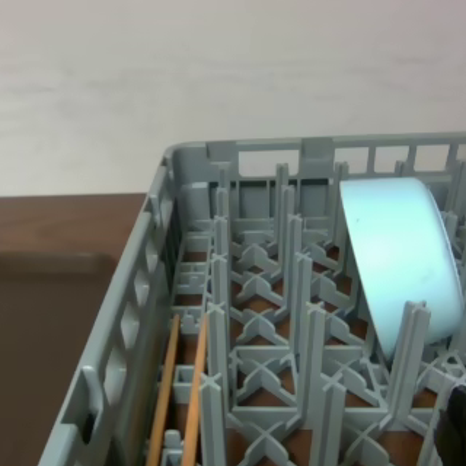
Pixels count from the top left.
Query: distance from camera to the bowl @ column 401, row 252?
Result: 26.5 centimetres
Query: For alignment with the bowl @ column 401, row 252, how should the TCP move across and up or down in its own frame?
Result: right by 11.2 centimetres, then down by 3.6 centimetres
